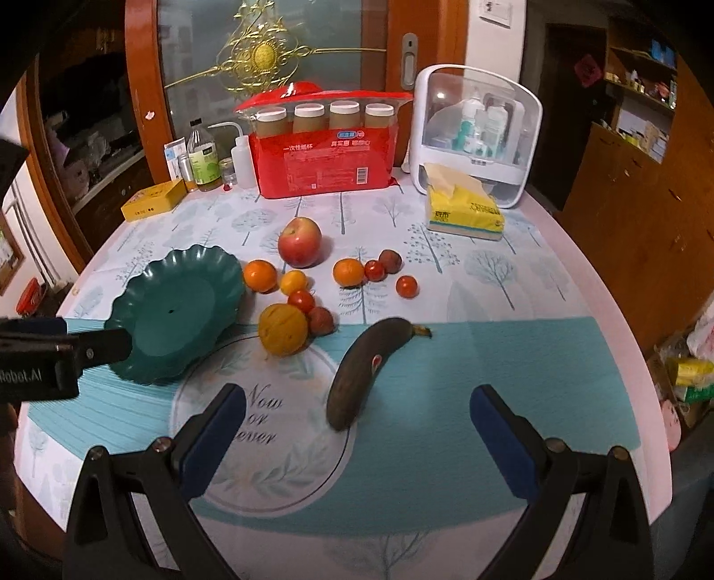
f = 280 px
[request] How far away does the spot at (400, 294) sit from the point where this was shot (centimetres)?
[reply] 34.4 cm
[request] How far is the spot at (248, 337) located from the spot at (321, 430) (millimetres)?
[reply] 142 mm
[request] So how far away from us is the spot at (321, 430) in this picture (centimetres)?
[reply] 23.8 cm
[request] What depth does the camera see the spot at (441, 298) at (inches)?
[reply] 13.7 in
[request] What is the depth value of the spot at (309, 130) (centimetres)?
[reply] 41.5 cm
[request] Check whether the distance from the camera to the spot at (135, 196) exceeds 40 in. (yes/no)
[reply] no
